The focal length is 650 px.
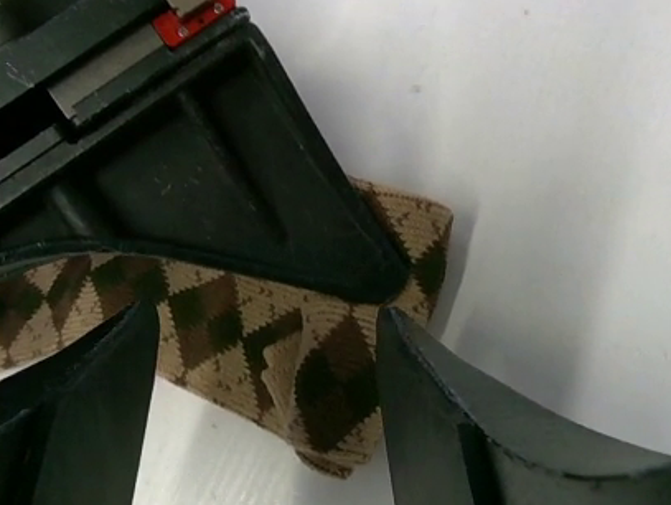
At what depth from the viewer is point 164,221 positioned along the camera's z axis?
164 mm

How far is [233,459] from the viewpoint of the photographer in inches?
8.00

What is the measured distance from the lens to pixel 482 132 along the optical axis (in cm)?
21.6

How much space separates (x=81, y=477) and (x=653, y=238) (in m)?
0.164

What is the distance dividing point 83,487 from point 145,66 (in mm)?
95

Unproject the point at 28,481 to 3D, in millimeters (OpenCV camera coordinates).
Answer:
(-37, 28, 76)

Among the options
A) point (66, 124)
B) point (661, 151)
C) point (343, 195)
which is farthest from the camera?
point (661, 151)

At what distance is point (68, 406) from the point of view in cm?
9.0

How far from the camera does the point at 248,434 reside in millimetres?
205

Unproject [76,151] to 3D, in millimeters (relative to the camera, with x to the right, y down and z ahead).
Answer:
(-61, -24, 148)

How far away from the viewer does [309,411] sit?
0.178 m

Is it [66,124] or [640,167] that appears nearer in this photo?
[66,124]

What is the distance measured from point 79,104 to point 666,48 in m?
0.177

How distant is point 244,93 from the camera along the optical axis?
0.164m

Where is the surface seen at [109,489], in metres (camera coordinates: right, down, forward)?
(-0.039, 0.041, 0.110)

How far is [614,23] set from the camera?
21.5cm

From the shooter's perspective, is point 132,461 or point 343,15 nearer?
point 132,461

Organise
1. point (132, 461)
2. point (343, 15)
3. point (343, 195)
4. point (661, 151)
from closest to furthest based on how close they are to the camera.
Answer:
point (132, 461) < point (343, 195) < point (661, 151) < point (343, 15)

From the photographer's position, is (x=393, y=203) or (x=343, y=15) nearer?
(x=393, y=203)

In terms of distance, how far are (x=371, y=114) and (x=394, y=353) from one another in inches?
4.97

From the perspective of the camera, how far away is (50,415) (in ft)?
0.273

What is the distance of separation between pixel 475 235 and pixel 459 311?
25 millimetres

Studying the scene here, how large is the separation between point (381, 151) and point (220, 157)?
7.7cm
